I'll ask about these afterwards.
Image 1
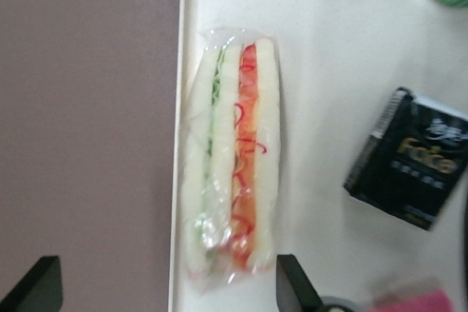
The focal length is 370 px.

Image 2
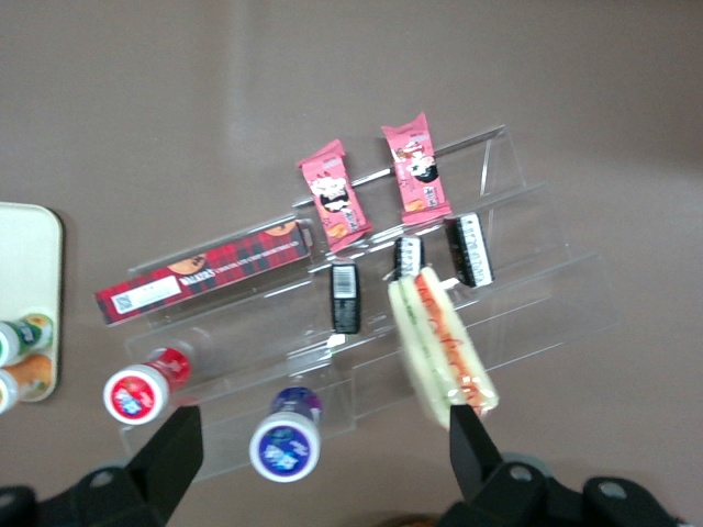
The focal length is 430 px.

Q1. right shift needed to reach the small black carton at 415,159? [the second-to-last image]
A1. Yes

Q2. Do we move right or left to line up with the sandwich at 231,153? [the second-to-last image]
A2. Right

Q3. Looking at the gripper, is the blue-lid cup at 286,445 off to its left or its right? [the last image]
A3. Left

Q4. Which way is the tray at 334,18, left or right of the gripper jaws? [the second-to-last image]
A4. Right

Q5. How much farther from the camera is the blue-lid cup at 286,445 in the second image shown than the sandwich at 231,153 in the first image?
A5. 0.110 meters

